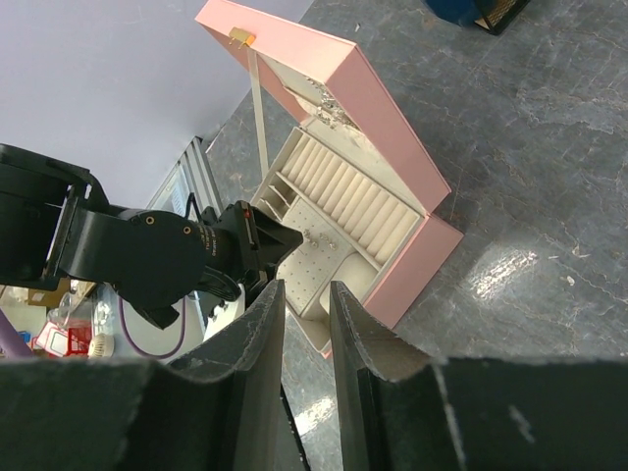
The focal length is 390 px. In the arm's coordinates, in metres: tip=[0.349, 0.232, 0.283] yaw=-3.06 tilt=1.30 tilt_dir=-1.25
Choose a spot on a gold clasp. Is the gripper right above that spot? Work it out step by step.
Gold clasp: pixel (238, 34)
Spot straight below the gripper: (506, 335)
Offset right in the image ≈ -0.081 m
Offset up in the image ≈ 0.204 m
Image right, in the arm's axes = (cos(yaw), sin(yaw)) = (cos(-3.06), sin(-3.06)) = (-0.997, -0.082)
Image up, in the arm's axes = (-sin(yaw), cos(yaw)) = (0.082, -0.997)
Move = offset right * image right + offset up * image up = -0.081 * (-0.997, -0.082) + 0.204 * (0.082, -0.997) = (0.097, -0.197) m
Goal = tip + move = (0.349, 0.232) + (0.097, -0.197) = (0.446, 0.035) m
Distance to move = sqrt(0.097^2 + (-0.197)^2) = 0.220 m
Lined up (within 0.02 m)? 0.220 >= 0.02, so no
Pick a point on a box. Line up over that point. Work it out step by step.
Box: pixel (354, 181)
Spot straight below the gripper: (506, 335)
Offset right in the image ≈ -0.107 m
Offset up in the image ≈ 0.164 m
Image right, in the arm's axes = (cos(yaw), sin(yaw)) = (cos(-3.06), sin(-3.06)) = (-0.997, -0.082)
Image up, in the arm's axes = (-sin(yaw), cos(yaw)) = (0.082, -0.997)
Move = offset right * image right + offset up * image up = -0.107 * (-0.997, -0.082) + 0.164 * (0.082, -0.997) = (0.120, -0.155) m
Goal = tip + move = (0.349, 0.232) + (0.120, -0.155) = (0.469, 0.077) m
Distance to move = sqrt(0.120^2 + (-0.155)^2) = 0.196 m
Lined up already (within 0.02 m)? 0.196 >= 0.02, so no
